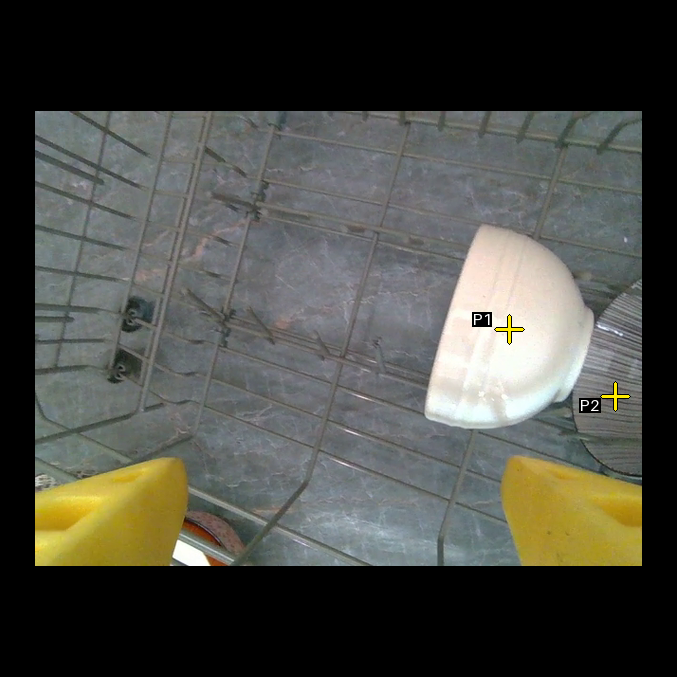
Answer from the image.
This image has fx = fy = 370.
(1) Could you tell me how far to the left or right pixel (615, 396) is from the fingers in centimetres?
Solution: Right 17.0 centimetres
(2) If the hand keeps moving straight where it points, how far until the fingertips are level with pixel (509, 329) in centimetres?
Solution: Around 7.6 centimetres
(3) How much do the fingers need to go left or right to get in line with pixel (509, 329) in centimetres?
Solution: Right 7.2 centimetres
